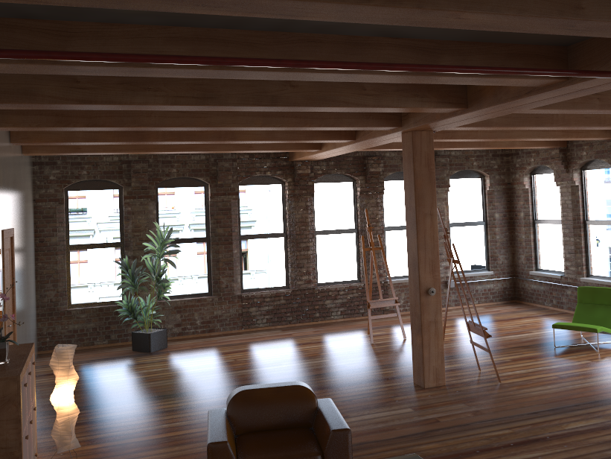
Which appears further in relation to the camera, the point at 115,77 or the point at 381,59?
the point at 115,77

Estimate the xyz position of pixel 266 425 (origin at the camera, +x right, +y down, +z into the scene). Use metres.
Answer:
(-0.31, 1.58, 5.51)

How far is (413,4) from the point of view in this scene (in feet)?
9.75

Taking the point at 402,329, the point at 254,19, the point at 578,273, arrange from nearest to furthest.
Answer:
1. the point at 254,19
2. the point at 402,329
3. the point at 578,273

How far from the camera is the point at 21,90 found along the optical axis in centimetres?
517

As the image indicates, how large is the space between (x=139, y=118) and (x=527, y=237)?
9300 mm

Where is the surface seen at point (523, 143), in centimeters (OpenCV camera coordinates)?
(397, -156, 1179)

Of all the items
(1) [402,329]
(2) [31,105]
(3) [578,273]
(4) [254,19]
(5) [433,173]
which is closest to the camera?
(4) [254,19]

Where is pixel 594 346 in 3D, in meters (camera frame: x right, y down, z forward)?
(4.22, 1.71, 9.62)

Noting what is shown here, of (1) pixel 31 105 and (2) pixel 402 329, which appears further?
(2) pixel 402 329

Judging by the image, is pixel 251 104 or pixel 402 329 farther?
pixel 402 329

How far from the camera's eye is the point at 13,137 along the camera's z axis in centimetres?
786

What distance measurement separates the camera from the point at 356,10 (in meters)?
2.98

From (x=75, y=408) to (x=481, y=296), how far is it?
9.61m

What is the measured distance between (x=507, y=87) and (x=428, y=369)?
12.0ft

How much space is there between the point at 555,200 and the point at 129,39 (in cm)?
1073

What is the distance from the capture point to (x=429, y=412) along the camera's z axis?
709cm

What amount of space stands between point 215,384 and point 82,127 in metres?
3.76

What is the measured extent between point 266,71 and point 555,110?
387 centimetres

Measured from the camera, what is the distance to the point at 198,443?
6.55 meters

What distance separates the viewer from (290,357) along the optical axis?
9.98m

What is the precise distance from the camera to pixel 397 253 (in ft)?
43.7

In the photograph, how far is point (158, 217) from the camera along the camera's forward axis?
11.9 meters
